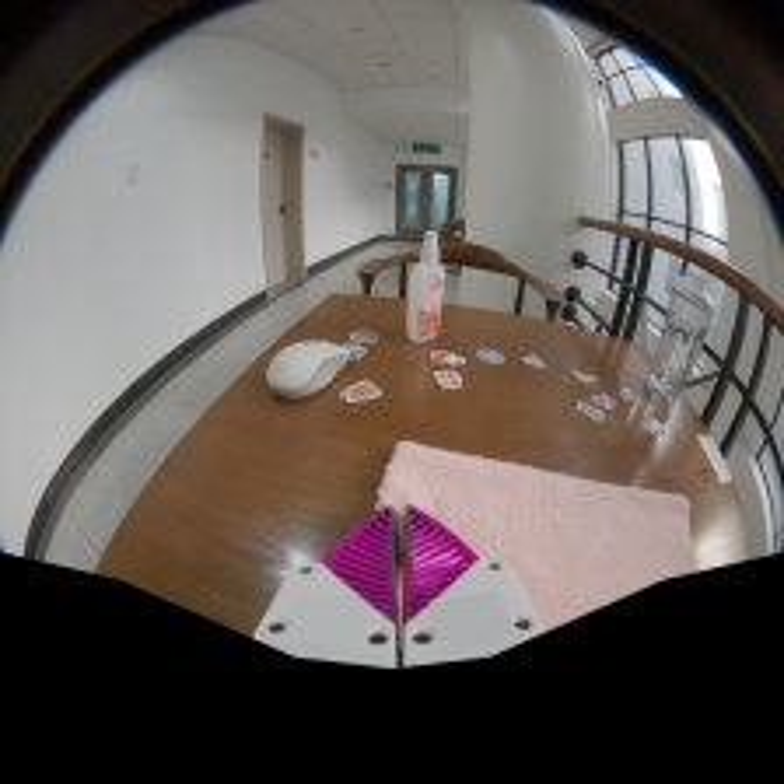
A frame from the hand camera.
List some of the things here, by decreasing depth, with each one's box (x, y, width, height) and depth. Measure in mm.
wooden chair: [357, 242, 207, 80], 1019 mm
small colorful sticker: [346, 343, 22, 17], 399 mm
clear plastic bottle: [406, 231, 38, 112], 369 mm
small colorful sticker: [434, 371, 28, 17], 348 mm
small colorful sticker: [340, 382, 42, 20], 326 mm
small colorful sticker: [592, 392, 24, 18], 325 mm
white computer mouse: [266, 340, 84, 59], 301 mm
pink cloth: [378, 441, 318, 185], 162 mm

